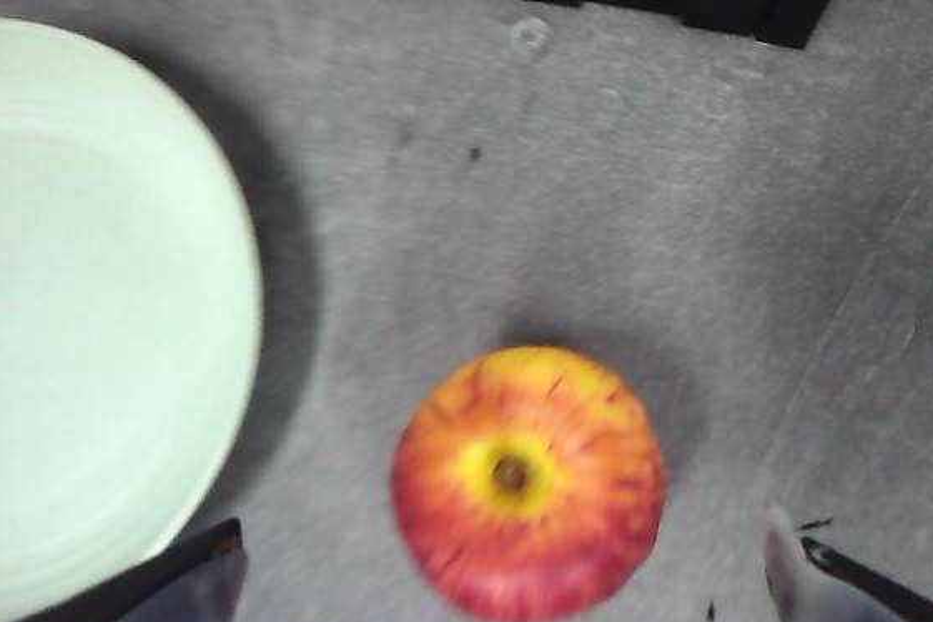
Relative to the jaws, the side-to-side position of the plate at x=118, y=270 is 13 cm left.
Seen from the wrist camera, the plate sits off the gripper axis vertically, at 2 cm up.
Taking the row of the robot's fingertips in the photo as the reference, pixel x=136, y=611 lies below it.
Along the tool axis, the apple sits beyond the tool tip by 4 cm.
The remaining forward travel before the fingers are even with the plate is 13 cm.
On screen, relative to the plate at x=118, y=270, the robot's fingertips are lower.
